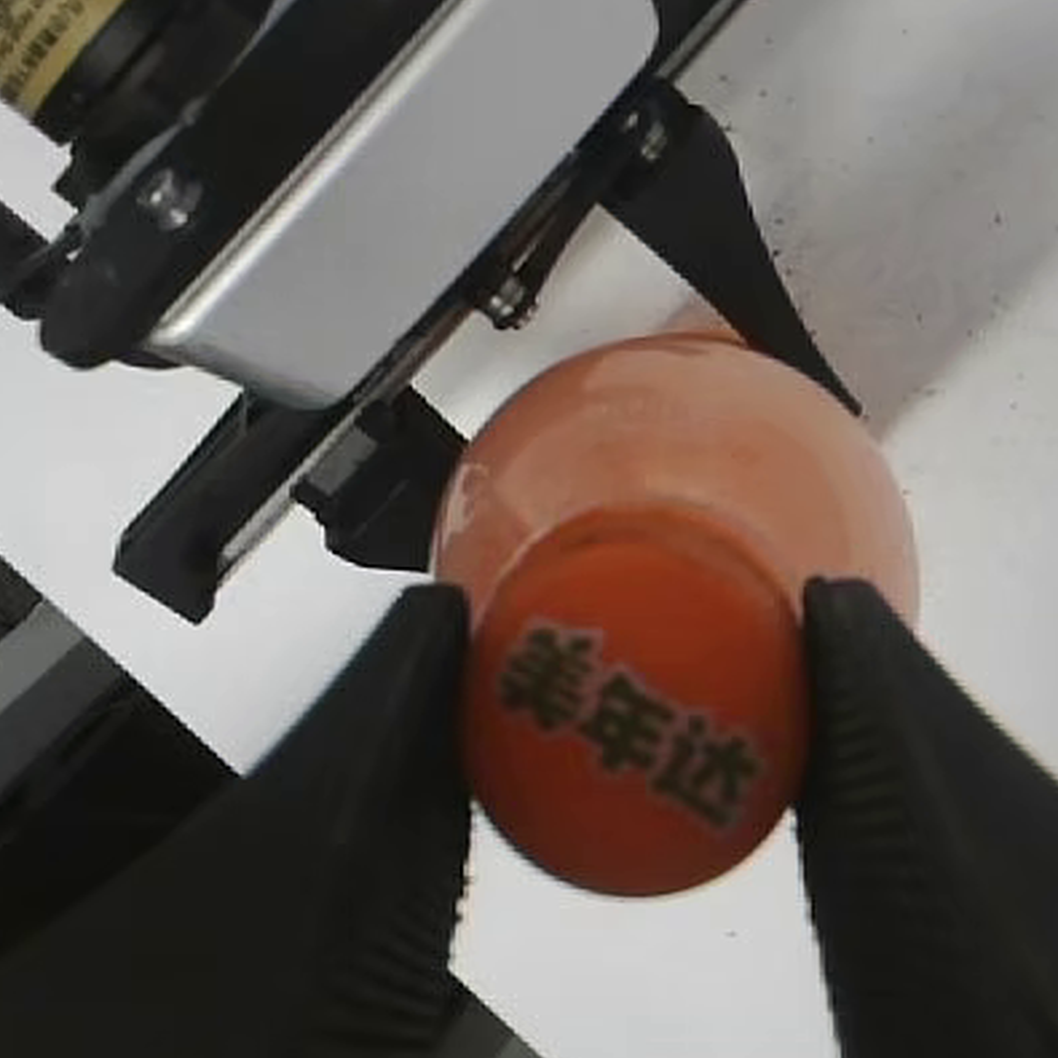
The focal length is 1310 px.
Input: How wide is the orange cap, for grasping purposes?
A) 0.03 meters B) 0.06 meters
Output: A
